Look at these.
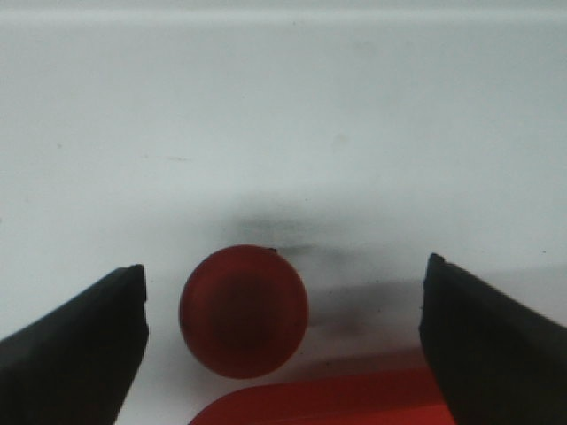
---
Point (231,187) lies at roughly 8.4 inches from the camera.
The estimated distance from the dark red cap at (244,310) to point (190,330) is 0.7 inches.
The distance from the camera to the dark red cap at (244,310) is 5.1 inches.
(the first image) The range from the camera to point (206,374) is 7.8 inches.
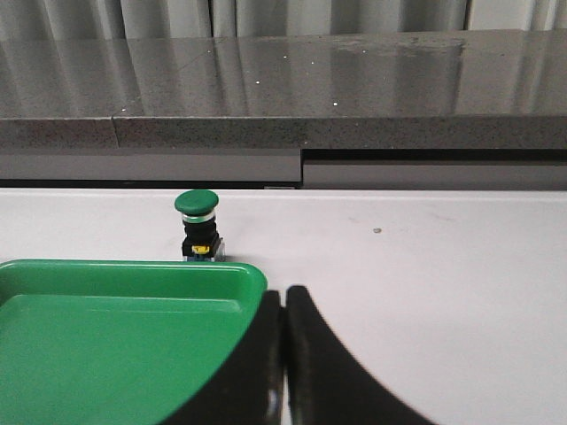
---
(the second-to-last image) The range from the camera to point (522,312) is 3.2 inches.
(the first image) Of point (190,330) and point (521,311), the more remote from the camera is point (190,330).
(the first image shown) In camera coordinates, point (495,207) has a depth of 8.8 inches.
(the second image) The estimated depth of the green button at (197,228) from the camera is 14.9 inches.
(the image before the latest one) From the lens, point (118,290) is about 3.7 inches away.
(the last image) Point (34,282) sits 15.4 inches from the camera.
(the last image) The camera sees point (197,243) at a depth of 15.1 inches.
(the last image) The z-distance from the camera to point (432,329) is 13.4 inches.
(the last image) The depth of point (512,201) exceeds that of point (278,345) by 16.7 inches.
